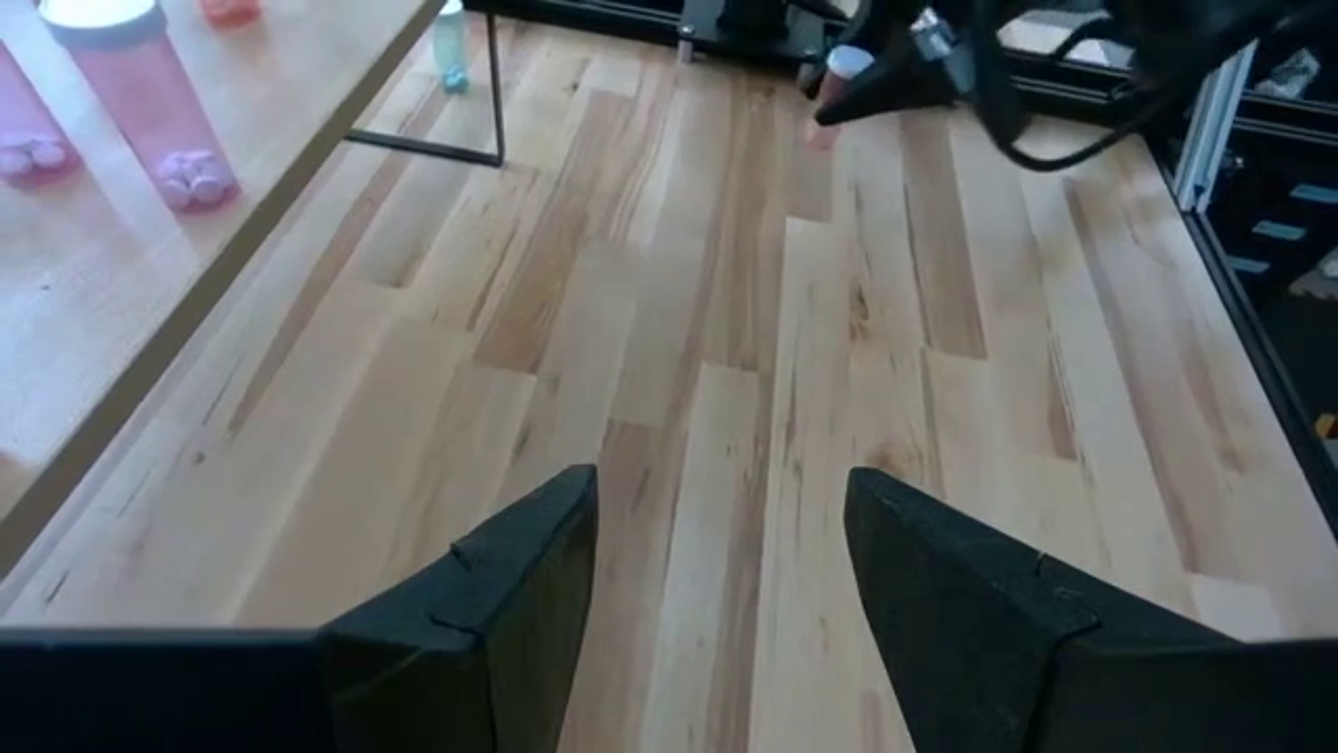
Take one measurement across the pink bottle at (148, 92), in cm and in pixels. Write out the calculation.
True span ~ 2.4 cm
Endpoints: (113, 117), (182, 70)
Span in pixels = sqrt((182 - 113)**2 + (117 - 70)**2) = 83 px
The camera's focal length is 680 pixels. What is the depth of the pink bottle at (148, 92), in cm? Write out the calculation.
Distance from the camera = focal length * true span / span in pixels = 680 * 2.4 / 83 = 19.7 cm
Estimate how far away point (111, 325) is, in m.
0.192
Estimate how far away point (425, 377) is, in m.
0.370
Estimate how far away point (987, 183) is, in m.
0.531
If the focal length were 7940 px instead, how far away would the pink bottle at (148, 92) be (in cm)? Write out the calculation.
Distance from the camera = focal length * true span / span in pixels = 7940 * 2.4 / 83 = 229.6 cm
